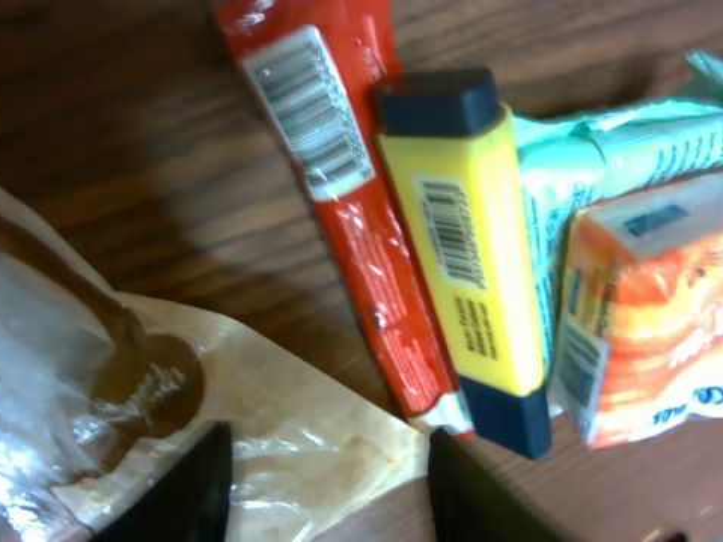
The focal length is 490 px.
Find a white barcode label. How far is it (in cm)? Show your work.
Location: (294, 74)
Endpoints: (277, 42), (353, 189)
Size in pixels = sqrt((353 - 277)^2 + (189 - 42)^2) = 165 px
Real size: about 3.0 cm
Depth = focal length * real size / size in pixels = 490 * 3.0 / 165 = 8.9 cm
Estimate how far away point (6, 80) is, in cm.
8.3
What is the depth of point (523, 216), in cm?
9.7
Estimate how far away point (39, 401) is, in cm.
10.1
